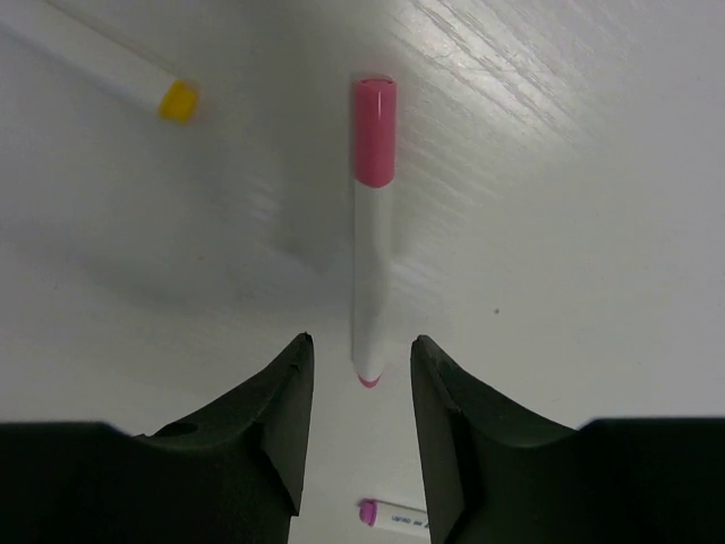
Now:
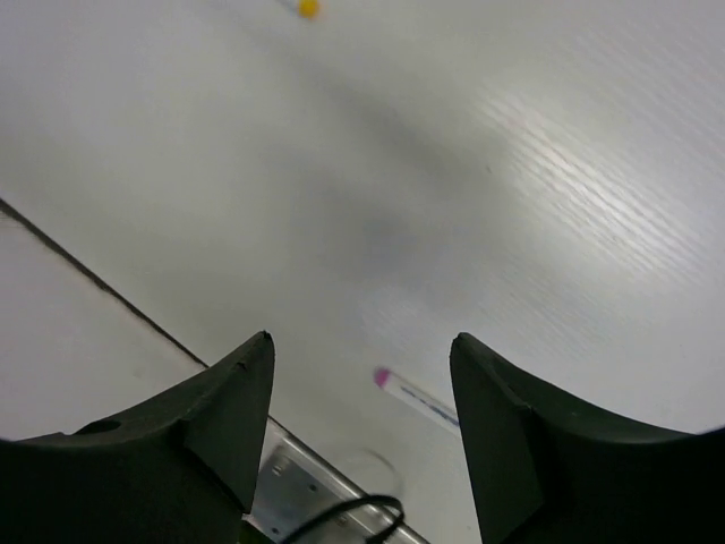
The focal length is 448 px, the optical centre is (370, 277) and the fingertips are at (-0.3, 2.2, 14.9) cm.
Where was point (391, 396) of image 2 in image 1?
[382, 530]
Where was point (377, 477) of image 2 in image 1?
out of view
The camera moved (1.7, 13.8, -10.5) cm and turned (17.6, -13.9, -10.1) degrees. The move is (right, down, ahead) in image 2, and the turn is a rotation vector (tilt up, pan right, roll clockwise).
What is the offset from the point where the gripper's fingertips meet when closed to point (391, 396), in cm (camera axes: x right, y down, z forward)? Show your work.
Match in image 1: (382, 530)
Lens distortion: small
Corrected for the turn = (382, 530) rotated by (-17.6, 13.9, 10.1) degrees = (439, 779)
Parallax in y = 779 - 396 = 383 px
Pixels from centre = 779 - 277 = 502 px
Depth = (focal length * move down - pixels from centre * move ahead) / parallax = (448 * 13.8 - 502 * (-10.5)) / 383 = (6182.4 - (-5271)) / 383 = 11453.4 / 383 = 29.9 cm
Right of the camera = (x - centre x) * depth / focal length = (391 - 370) * 29.9 / 448 = 1.4 cm
Down from the camera = (y - centre y) * depth / focal length = (396 - 277) * 29.9 / 448 = 7.9 cm
From the fingertips = (right, down, depth) - fingertips = (1.4, 7.9, 29.9) - (-0.3, 2.2, 14.9) = (1.7, 5.7, 15.0) cm
If I closed now, would that point be between the fingertips? no
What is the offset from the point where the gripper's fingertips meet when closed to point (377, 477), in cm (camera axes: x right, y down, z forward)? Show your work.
Match in image 1: out of view, so can't triangulate
Depth ~ 32.9 cm
Right of the camera = (x - centre x) * depth / focal length = (377 - 370) * 32.9 / 448 = 0.5 cm
Down from the camera = (y - centre y) * depth / focal length = (477 - 277) * 32.9 / 448 = 14.7 cm
From the fingertips = (right, down, depth) - fingertips = (0.5, 14.7, 32.9) - (-0.3, 2.2, 14.9) = (0.8, 12.5, 18.0) cm
If I closed now, would that point be between the fingertips? no
